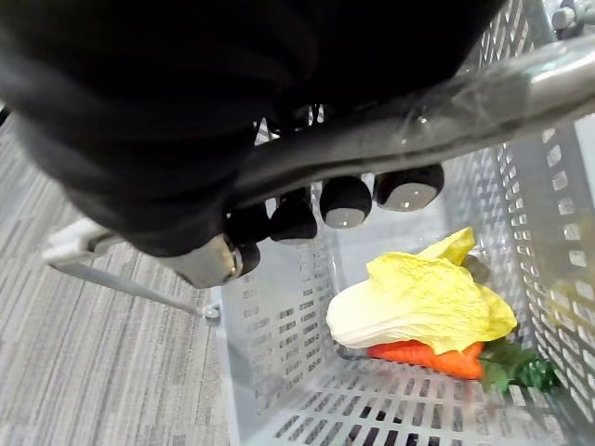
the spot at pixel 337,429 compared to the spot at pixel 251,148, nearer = the spot at pixel 251,148
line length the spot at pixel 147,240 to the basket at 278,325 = 220 mm
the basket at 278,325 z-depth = 272 mm
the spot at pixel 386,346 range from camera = 313 mm
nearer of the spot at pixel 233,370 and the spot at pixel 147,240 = the spot at pixel 147,240
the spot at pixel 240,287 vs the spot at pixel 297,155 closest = the spot at pixel 297,155
